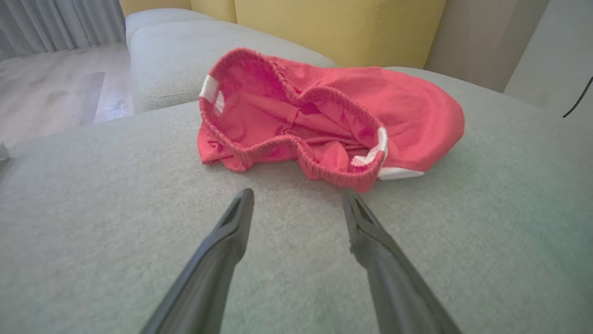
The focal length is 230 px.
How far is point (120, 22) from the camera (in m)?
2.54
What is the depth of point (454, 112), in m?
0.20
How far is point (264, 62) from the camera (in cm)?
18.5
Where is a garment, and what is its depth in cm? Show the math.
Location: (363, 122)
Opposite edges: (199, 101), (454, 143)
Apparent size = sqrt((454 - 199)^2 + (143 - 101)^2) = 258 px
True size: about 21.1 cm
Depth = focal length * true size / apparent size = 230 * 21.1 / 258 = 18.8 cm
